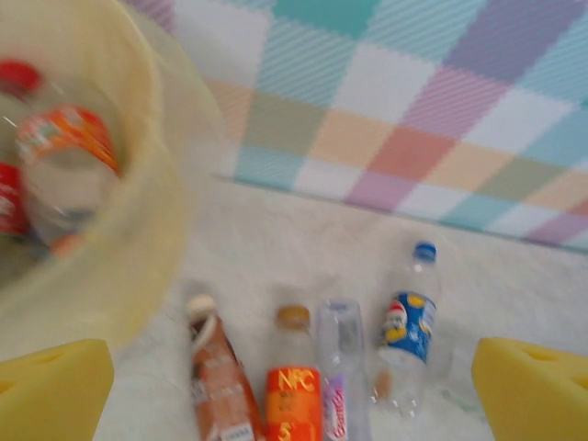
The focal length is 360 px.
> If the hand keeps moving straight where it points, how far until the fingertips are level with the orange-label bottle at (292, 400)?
0.172 meters.
